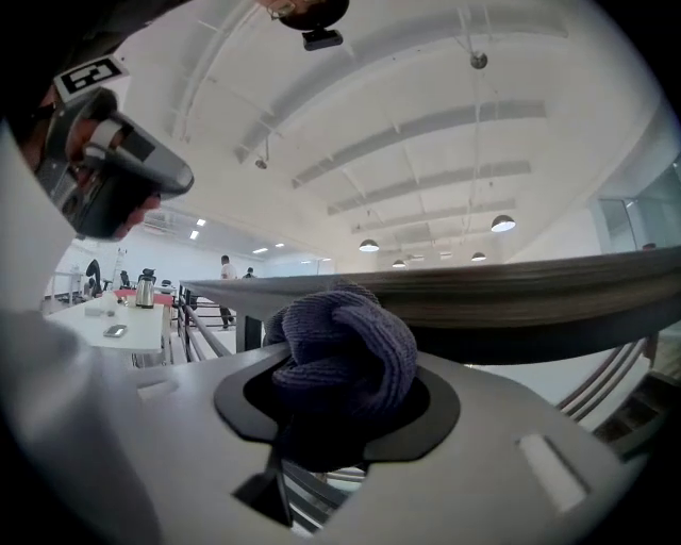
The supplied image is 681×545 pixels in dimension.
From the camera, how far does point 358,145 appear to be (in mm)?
2085

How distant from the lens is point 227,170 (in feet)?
6.606

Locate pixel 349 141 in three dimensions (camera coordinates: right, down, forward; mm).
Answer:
(144, -1910, 2016)

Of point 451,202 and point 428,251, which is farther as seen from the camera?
point 428,251

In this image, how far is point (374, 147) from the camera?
2005mm

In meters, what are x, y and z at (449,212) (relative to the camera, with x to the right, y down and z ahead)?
(2.577, -1.341, 3.235)

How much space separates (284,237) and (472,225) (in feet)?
15.470

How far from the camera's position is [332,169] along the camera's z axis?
2.455 metres

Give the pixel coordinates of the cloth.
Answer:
[346, 346]

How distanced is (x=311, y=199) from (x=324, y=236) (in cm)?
96.2

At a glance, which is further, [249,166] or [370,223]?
[370,223]

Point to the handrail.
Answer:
[532,294]

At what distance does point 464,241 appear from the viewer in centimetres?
435.1

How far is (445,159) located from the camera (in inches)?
80.90

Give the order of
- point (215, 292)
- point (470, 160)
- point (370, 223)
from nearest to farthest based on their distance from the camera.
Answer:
point (215, 292) → point (470, 160) → point (370, 223)

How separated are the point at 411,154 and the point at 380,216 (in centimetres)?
193.4

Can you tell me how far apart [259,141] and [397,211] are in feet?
10.542

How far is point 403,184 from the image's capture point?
2.847 m

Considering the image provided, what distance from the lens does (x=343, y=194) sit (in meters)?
3.326
